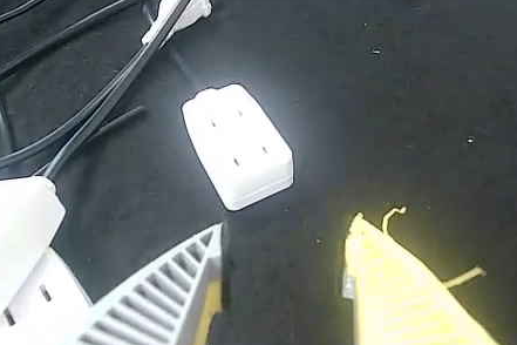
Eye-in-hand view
Weighing the small white rectangular outlet block against the loose white plug for camera distance, the nearer is the small white rectangular outlet block.
The small white rectangular outlet block measures 0.032 metres across.
